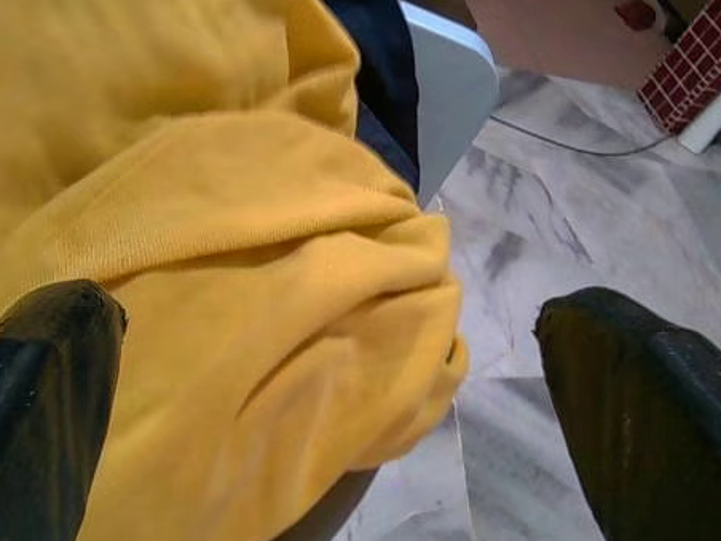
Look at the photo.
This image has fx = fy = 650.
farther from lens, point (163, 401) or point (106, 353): point (163, 401)
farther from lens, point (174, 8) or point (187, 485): point (174, 8)
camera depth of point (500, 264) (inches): 50.9
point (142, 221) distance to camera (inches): 6.7
